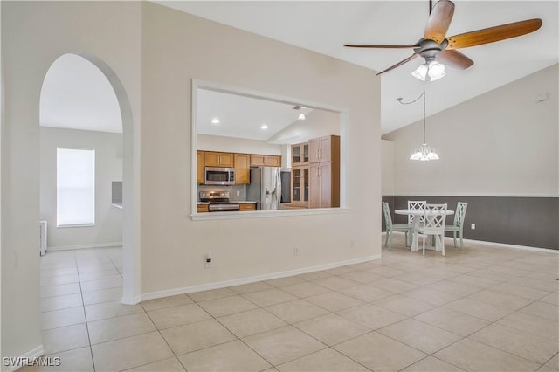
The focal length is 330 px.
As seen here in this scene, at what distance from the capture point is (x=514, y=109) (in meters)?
6.41

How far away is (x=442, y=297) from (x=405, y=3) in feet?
11.3

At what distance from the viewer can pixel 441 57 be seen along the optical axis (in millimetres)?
3641

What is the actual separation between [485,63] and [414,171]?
3107 millimetres

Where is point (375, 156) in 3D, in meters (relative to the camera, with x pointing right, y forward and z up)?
(1.57, 5.34, 0.48)

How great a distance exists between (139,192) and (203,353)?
1756 mm

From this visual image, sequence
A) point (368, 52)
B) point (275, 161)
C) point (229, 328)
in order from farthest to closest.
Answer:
point (275, 161) → point (368, 52) → point (229, 328)

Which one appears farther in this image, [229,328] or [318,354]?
[229,328]

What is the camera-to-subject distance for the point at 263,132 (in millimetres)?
7801

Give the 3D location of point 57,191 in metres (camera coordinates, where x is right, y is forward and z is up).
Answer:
(-4.28, 6.27, -0.11)

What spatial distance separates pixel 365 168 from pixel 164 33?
3405 mm

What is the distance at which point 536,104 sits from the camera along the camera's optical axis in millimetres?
6133

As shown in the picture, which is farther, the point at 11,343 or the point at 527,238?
the point at 527,238

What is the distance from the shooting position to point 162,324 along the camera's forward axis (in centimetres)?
276

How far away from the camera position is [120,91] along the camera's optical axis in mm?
3205

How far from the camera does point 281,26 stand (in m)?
3.99

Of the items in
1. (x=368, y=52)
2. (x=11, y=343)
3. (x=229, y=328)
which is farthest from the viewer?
(x=368, y=52)

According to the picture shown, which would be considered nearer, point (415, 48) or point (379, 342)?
point (379, 342)

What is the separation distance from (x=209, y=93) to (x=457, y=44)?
3.93 m

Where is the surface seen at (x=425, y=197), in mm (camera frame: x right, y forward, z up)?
(3595, 8000, -290)

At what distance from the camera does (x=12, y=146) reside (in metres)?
2.09

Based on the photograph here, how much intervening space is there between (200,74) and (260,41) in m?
0.97

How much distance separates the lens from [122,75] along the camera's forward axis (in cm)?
315
